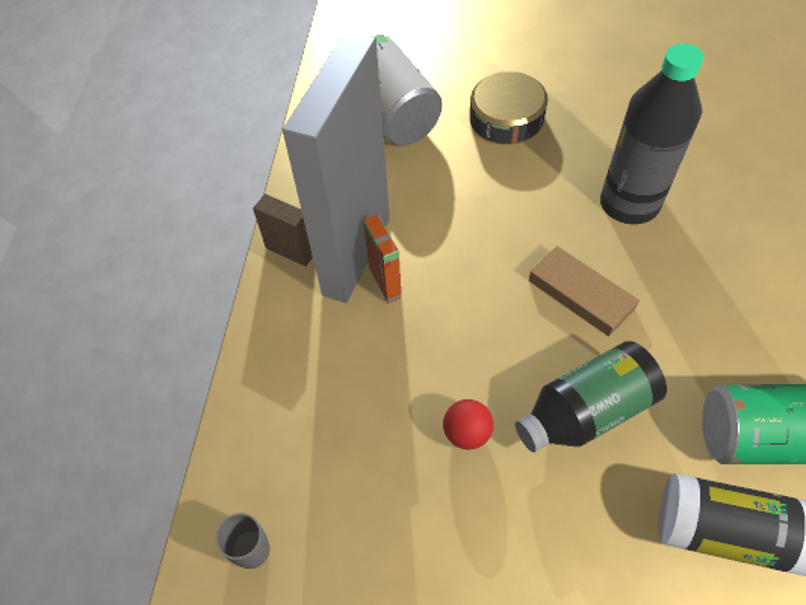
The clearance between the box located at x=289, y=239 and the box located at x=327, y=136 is 1 inch.
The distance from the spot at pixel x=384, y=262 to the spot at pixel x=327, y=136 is 6 inches.
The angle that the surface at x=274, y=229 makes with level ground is 90 deg.
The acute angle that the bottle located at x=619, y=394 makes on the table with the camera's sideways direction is 30 deg.
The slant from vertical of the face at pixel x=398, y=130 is 0 deg.
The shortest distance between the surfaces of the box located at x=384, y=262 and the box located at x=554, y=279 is 5 inches.
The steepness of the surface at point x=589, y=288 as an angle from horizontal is 0 deg.
